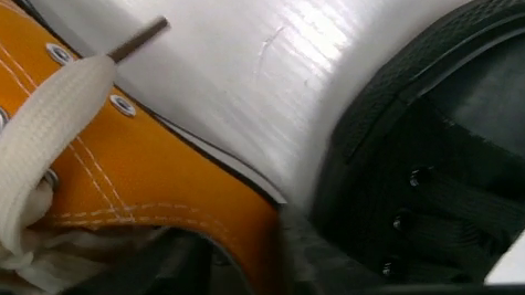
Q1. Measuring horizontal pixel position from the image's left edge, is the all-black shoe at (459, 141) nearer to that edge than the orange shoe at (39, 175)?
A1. No.

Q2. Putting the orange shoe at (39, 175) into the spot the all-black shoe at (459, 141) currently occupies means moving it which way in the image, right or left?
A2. Right.

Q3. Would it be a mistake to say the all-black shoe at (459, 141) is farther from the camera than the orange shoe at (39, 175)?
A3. No.

